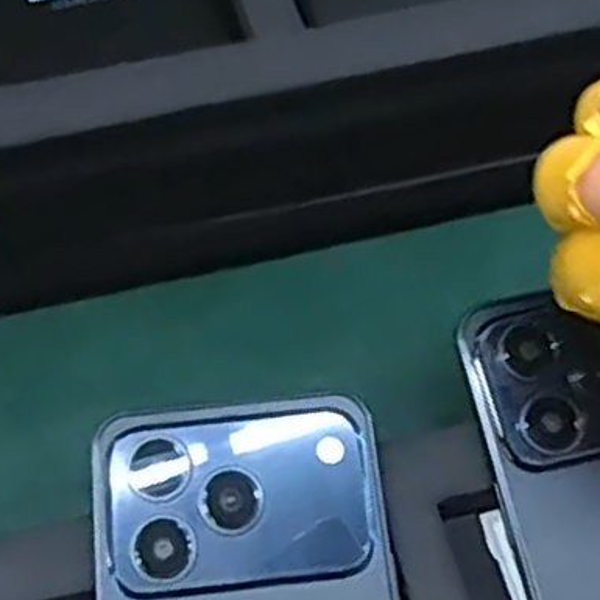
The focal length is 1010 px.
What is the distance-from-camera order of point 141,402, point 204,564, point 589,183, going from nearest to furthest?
point 589,183
point 204,564
point 141,402

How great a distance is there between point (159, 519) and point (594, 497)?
0.379 feet

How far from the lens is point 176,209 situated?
1.021 ft

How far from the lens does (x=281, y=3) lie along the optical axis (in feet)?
0.95

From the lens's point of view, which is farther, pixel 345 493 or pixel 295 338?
pixel 295 338

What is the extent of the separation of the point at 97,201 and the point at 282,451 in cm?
9.2

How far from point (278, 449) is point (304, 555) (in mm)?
28

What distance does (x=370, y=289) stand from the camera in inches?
14.11

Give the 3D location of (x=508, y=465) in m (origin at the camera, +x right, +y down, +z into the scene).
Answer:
(0.056, 0.044, 0.278)

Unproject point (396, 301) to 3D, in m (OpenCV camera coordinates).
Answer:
(0.034, 0.000, 0.357)

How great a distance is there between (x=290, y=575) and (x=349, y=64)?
137 mm

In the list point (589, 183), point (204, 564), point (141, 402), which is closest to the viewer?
point (589, 183)

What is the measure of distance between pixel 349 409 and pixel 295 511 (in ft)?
0.11

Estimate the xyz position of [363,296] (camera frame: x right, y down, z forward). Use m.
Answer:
(0.022, -0.001, 0.357)

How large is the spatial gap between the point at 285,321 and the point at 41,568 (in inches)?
4.49

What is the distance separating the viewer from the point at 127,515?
0.27m

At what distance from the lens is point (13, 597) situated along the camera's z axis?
0.27m

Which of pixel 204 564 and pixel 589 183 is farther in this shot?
pixel 204 564

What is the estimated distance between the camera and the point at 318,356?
0.34 meters

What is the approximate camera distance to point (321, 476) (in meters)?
0.27

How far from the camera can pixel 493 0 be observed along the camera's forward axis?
29.0 centimetres

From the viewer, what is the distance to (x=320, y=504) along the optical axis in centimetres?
27.0

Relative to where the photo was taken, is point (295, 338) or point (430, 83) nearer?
point (430, 83)
